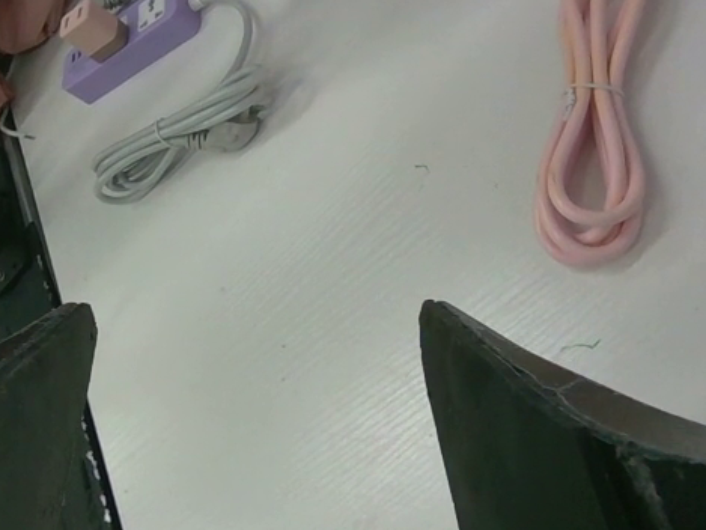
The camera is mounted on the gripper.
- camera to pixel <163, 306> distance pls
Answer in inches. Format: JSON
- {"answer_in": 18.6}
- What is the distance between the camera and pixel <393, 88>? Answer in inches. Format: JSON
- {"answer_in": 16.5}
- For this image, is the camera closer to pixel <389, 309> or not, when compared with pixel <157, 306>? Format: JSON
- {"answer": true}
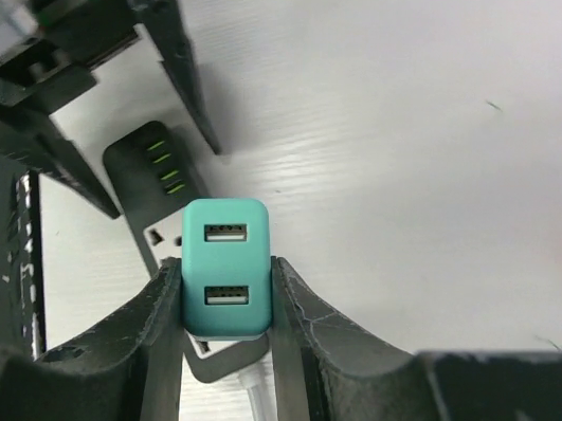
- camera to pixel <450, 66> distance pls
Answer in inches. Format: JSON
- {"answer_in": 11.5}
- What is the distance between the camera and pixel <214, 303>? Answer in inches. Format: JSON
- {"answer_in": 4.9}
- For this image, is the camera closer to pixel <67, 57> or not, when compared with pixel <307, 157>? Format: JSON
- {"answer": true}
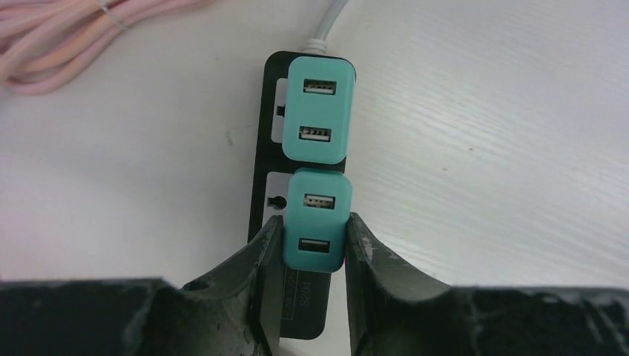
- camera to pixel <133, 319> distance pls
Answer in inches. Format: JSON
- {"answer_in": 1.3}
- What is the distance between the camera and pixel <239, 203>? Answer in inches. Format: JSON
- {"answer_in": 8.0}
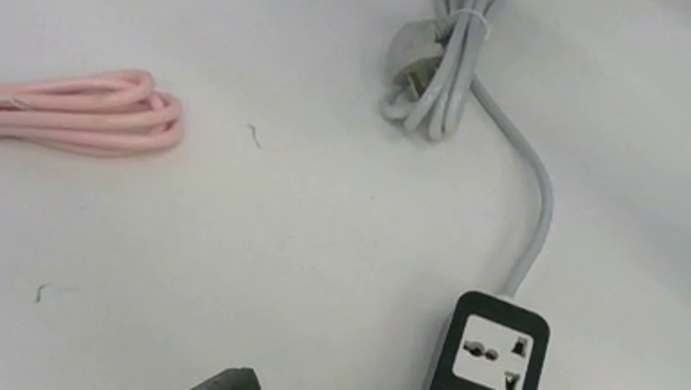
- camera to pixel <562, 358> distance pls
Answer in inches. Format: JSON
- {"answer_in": 15.4}
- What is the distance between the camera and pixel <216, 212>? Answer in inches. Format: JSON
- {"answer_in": 16.2}
